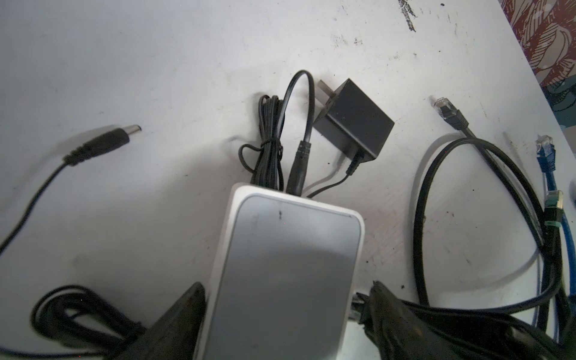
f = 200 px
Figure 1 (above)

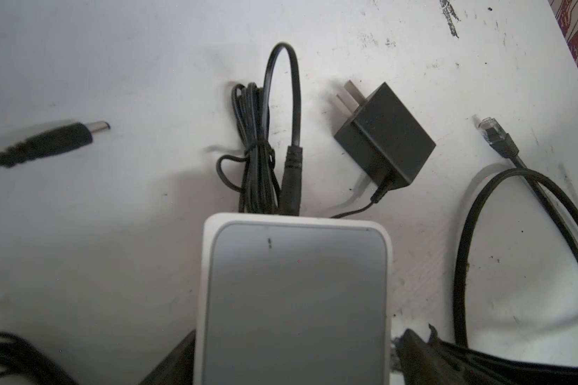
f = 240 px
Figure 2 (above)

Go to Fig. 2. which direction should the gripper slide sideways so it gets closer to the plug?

right

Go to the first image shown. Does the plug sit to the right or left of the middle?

left

